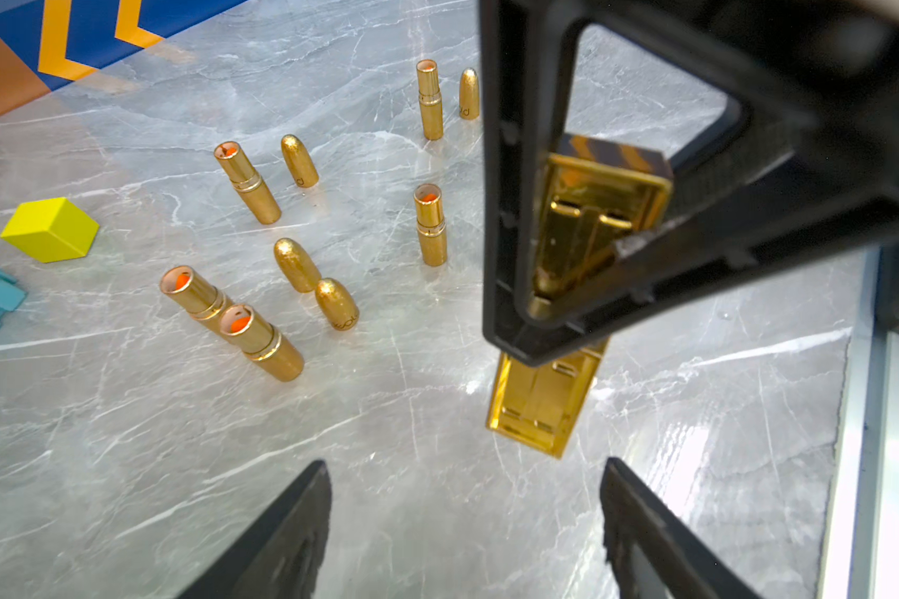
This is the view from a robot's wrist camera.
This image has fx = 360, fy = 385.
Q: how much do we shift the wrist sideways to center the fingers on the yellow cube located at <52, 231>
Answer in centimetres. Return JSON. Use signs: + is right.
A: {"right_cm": -28.1}
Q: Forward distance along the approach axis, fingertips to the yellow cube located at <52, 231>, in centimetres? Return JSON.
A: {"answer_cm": 16.4}
